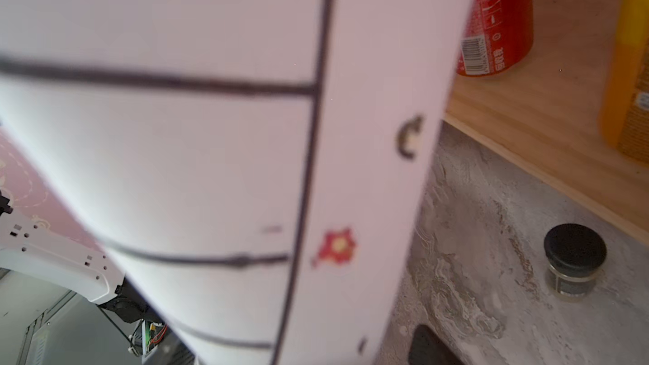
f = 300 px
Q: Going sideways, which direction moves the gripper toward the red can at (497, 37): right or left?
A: right
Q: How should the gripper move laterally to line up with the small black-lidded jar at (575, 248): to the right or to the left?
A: right
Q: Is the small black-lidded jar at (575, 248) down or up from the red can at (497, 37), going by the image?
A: down
